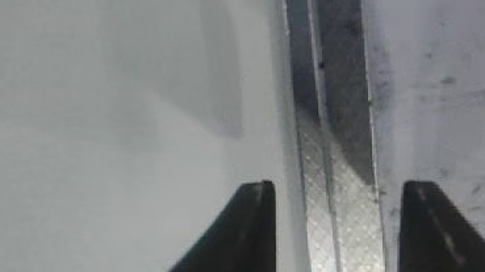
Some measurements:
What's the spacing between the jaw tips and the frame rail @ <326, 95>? 0.03 metres
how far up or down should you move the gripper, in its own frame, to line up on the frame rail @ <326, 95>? 0.02 metres up
